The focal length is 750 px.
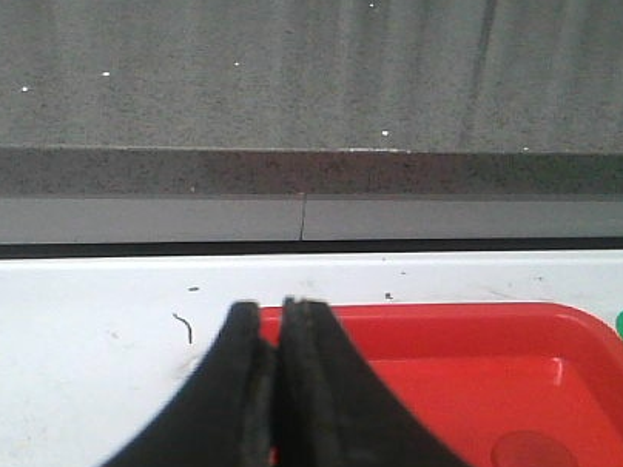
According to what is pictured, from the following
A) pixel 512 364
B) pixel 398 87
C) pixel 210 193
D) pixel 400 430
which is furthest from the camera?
pixel 398 87

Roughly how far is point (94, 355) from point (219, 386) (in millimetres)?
435

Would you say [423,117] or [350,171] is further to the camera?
[423,117]

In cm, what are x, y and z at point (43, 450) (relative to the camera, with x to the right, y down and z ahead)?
(-15.1, 12.2, 43.2)

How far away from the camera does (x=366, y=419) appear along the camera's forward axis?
0.09 metres

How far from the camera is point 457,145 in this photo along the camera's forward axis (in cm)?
61.1

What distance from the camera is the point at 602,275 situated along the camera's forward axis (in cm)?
64.3

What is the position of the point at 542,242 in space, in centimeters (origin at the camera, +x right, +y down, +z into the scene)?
(19.8, 0.7, 66.4)

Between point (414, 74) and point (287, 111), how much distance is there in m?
0.18

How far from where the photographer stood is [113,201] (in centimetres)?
58.5

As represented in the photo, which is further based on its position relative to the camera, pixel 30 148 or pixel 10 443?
pixel 30 148

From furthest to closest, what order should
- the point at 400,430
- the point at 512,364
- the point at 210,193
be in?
1. the point at 210,193
2. the point at 512,364
3. the point at 400,430

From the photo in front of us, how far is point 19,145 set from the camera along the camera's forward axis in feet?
1.79

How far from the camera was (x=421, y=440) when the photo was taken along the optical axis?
82mm

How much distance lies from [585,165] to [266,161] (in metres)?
0.26

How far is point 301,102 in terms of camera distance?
66.8cm

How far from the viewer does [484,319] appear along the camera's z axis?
522mm

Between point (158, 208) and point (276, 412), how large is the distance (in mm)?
501

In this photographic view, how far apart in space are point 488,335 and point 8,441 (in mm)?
309

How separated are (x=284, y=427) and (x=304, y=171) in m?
0.49

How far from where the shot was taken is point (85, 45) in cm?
75.4

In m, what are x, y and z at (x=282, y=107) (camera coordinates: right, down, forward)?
(-0.025, -0.110, 0.653)
